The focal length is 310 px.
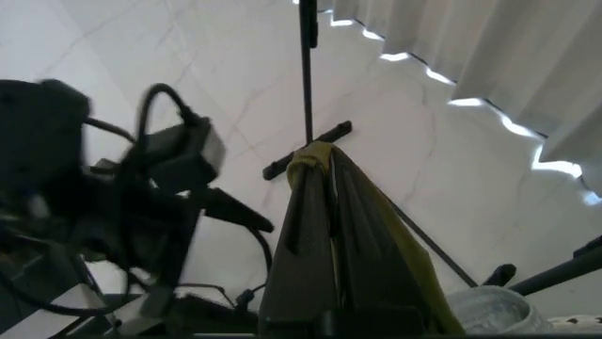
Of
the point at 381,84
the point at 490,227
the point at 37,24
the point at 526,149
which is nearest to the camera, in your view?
the point at 490,227

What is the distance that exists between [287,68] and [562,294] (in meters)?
1.319

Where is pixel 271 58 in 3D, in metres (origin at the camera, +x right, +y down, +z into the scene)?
(-0.144, -0.555, 1.516)

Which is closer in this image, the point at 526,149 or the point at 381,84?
the point at 526,149

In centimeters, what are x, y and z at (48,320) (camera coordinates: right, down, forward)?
(-36.2, 21.7, 42.9)

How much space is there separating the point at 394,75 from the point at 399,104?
0.190 meters

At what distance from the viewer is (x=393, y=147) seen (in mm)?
1166

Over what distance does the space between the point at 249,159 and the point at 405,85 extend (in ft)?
2.531

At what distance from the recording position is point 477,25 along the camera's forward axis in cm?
111.6

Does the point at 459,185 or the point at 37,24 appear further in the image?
the point at 37,24

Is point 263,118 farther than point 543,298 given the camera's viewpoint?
Yes

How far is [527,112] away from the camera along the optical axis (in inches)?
43.68

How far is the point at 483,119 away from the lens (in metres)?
1.220

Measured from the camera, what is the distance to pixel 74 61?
1.606 meters

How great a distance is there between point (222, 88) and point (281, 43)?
419 mm

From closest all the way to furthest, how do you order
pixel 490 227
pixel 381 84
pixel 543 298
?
pixel 543 298, pixel 490 227, pixel 381 84

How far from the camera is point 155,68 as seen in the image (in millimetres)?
1529

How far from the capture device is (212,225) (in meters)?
1.015

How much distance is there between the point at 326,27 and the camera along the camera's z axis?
64.63 inches

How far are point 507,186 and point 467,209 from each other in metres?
0.184

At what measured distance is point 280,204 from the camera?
1.051 m

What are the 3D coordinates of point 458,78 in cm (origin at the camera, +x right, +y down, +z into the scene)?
(67.9, -39.1, 129.4)

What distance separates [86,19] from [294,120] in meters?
1.600
